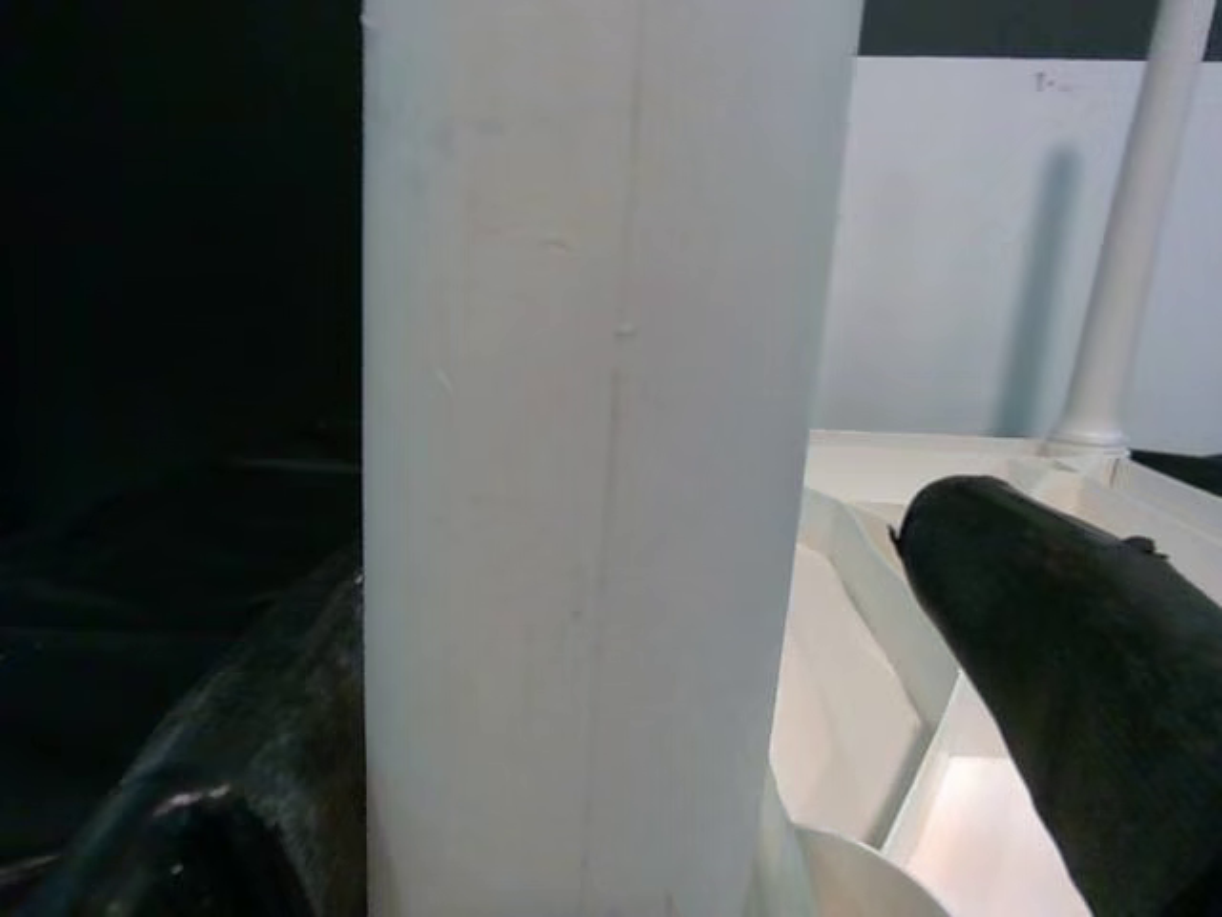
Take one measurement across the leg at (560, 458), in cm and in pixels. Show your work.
Physical size ≈ 3.6 cm
Edges: (363, 458), (802, 458)
Size in pixels = 802 − 363 = 439 px
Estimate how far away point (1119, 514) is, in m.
0.447
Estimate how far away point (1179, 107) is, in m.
0.446
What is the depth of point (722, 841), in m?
0.067
